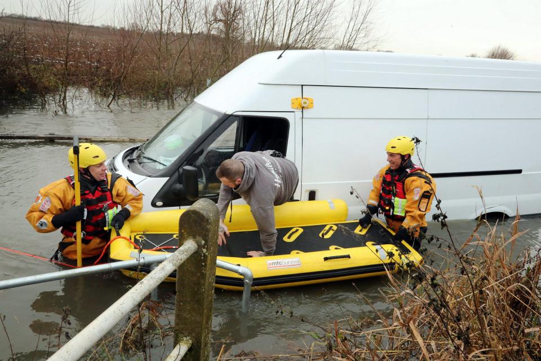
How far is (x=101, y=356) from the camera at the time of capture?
331cm

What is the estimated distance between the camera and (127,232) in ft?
14.7

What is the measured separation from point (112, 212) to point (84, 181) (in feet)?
1.45

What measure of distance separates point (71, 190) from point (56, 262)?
0.83 m

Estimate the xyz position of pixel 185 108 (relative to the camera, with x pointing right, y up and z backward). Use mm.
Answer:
(-1176, 990, -5754)

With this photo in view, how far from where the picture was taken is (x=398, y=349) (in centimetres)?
270

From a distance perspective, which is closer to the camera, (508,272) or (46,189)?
(508,272)

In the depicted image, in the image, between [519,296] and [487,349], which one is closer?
[487,349]

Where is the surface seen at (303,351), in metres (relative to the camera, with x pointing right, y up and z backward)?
(0.26, -1.37, -3.36)

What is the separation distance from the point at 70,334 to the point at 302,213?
277cm

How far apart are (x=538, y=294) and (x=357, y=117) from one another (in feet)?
9.70

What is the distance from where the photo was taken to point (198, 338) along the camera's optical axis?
2.10m

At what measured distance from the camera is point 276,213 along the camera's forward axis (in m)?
5.05

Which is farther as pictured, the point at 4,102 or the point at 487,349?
the point at 4,102

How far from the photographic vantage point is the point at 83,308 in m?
4.23

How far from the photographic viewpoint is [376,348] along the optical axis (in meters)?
2.64

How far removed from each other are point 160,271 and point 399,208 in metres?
3.98

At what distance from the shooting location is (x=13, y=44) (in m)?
14.8

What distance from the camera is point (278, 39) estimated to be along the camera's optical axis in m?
18.0

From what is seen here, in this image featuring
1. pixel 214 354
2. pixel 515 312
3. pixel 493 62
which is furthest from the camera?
pixel 493 62

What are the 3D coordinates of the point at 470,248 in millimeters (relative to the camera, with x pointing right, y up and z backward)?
(2799, -951, -5852)

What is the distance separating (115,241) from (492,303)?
342 cm

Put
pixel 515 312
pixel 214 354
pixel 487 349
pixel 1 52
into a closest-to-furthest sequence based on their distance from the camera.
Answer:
pixel 487 349, pixel 515 312, pixel 214 354, pixel 1 52
